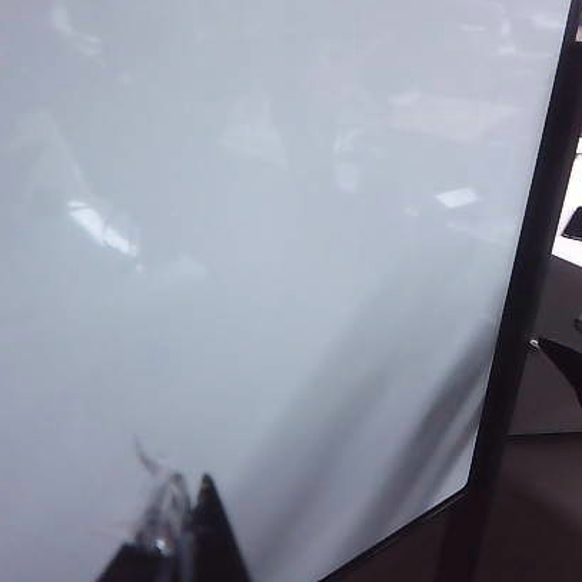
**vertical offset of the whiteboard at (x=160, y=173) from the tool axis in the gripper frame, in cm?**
You'd move 5.6 centimetres down.

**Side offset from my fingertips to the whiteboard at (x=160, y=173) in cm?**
For the whiteboard: 4.1 centimetres left.

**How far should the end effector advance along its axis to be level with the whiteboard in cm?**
Approximately 25.2 centimetres.

